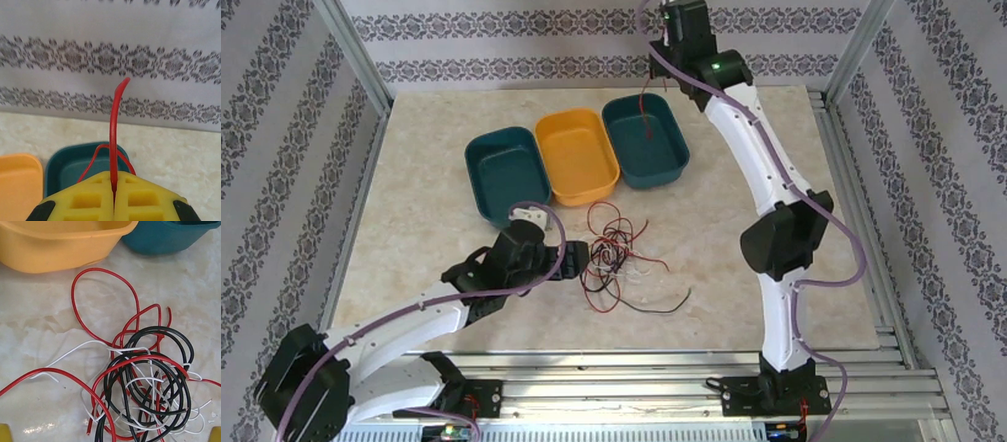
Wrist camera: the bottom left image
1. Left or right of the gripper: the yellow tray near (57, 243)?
Relative to my fingers, the yellow tray near (57, 243) is on my left.
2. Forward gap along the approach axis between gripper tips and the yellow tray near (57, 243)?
Ignoring sideways offset, the yellow tray near (57, 243) is ahead of the fingertips along the approach axis by 13.5cm.
